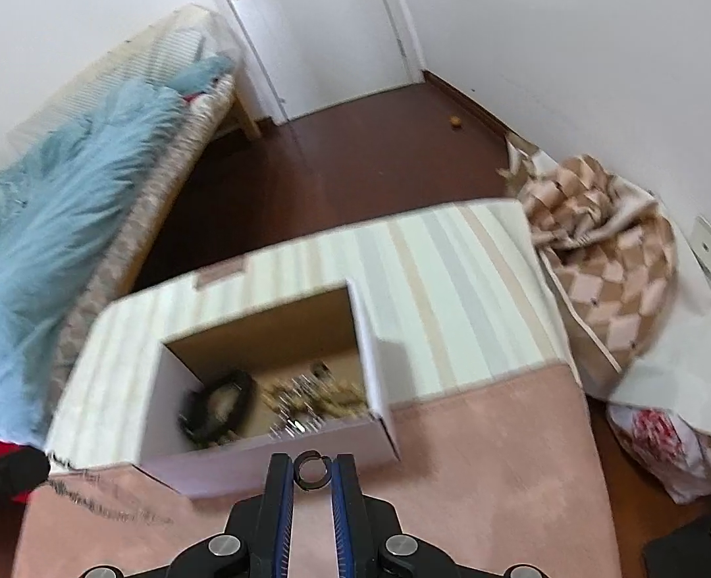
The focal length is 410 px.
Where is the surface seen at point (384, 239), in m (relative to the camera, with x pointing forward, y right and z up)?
(0.449, 0.033, 0.056)

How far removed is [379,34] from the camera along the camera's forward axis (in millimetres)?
2014

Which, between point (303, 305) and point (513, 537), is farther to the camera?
point (303, 305)

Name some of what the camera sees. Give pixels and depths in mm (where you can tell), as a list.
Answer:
- small dark ring [313,470]
- blue duvet [38,258]: 513 mm
- pink mat [479,475]: 242 mm
- chain [106,512]
- checked blanket [604,245]: 658 mm

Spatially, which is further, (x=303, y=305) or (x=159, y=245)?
(x=159, y=245)

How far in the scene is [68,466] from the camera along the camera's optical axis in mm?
335

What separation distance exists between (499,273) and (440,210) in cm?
12.5

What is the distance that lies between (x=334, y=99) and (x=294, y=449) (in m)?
2.393

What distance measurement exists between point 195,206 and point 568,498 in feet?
6.221

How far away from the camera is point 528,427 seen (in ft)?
0.841

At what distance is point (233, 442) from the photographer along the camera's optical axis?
307mm

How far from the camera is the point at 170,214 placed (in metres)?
1.831

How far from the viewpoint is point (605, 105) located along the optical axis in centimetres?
72.4

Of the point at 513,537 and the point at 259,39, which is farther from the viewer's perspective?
the point at 259,39

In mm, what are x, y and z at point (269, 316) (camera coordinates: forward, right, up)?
(318, -68, -21)

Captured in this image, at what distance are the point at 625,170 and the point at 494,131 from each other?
861mm

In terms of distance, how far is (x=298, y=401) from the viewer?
308 millimetres

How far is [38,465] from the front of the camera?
116 millimetres
